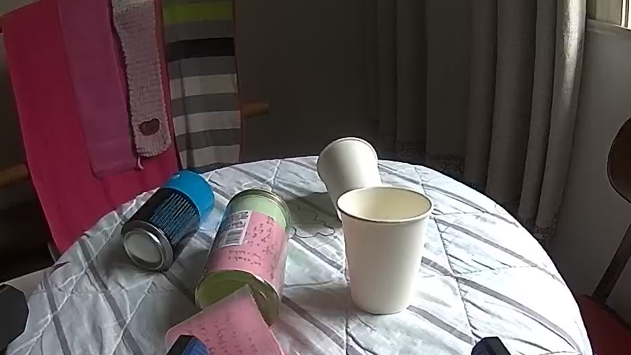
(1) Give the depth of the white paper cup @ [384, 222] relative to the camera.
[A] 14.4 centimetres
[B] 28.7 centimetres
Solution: B
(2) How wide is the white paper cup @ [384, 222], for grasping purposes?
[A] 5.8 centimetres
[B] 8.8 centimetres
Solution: A
